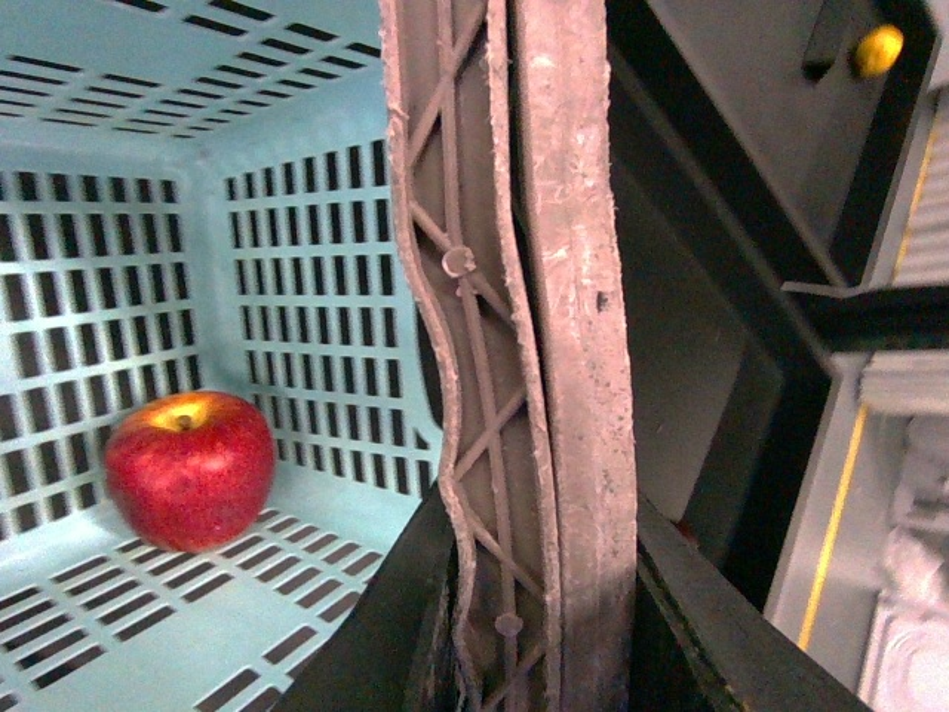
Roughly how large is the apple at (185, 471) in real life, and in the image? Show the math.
Actual size ≈ 8.0 cm
Opposite edges: (107, 471), (273, 471)
Size in the image = 273 - 107 = 166 px
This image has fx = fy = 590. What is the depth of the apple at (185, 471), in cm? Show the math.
Distance = focal length * actual size / size in the image = 590 * 8.0 / 166 = 28.4 cm
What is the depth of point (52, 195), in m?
0.274
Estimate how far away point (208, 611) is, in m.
0.255
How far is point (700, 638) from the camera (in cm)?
6.3
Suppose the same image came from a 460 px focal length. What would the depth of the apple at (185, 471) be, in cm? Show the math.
Distance = focal length * actual size / size in the image = 460 * 8.0 / 166 = 22.2 cm
